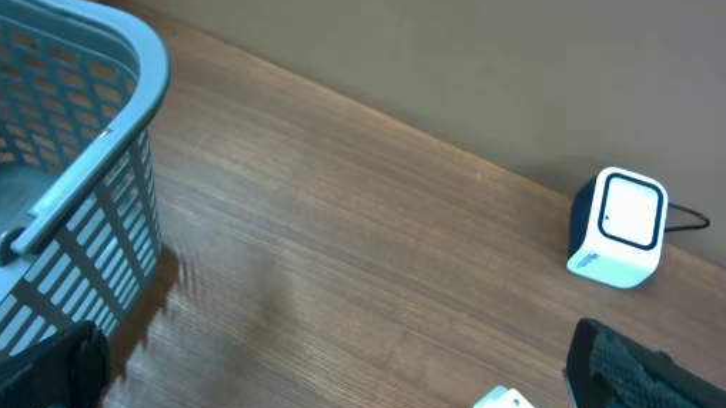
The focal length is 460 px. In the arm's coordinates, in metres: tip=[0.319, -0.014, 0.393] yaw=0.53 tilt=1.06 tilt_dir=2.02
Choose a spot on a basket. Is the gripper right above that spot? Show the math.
Basket: pixel (26, 73)
Where the gripper would land: below the picture
Gap right in the picture ≈ -0.236 m
Gap up in the picture ≈ 0.268 m
Picture right, in the arm's axes = (cos(yaw), sin(yaw)) = (cos(0.53), sin(0.53)) = (0.863, 0.506)
Picture up, in the arm's axes = (-sin(yaw), cos(yaw)) = (-0.506, 0.863)
Move = gap right * picture right + gap up * picture up = -0.236 * (0.863, 0.506) + 0.268 * (-0.506, 0.863) = (-0.339, 0.112) m
Goal = tip + move = (0.319, -0.014) + (-0.339, 0.112) = (-0.020, 0.098) m
Distance to move = sqrt((-0.339)^2 + 0.112^2) = 0.357 m
Lined up (within 0.02 m)? 0.357 >= 0.02, so no
